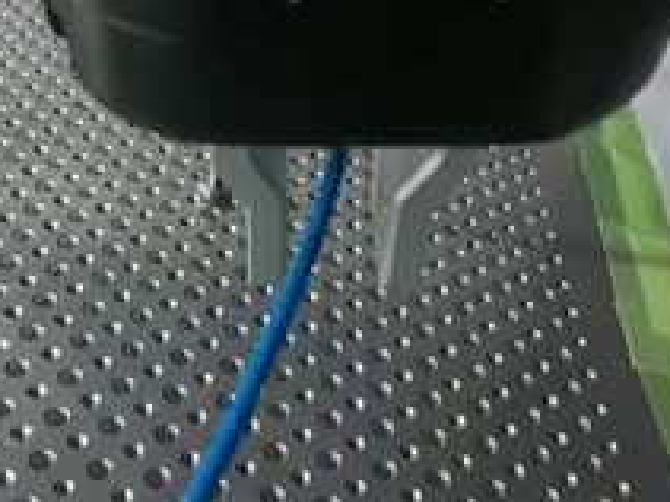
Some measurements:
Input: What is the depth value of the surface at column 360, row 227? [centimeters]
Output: 47.5 centimeters
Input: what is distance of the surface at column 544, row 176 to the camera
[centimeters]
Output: 54.8 centimeters
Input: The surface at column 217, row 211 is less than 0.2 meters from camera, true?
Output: no
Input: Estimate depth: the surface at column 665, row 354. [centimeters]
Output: 44.3 centimeters
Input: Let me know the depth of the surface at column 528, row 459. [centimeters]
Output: 37.4 centimeters
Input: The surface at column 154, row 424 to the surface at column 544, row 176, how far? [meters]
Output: 0.291 meters
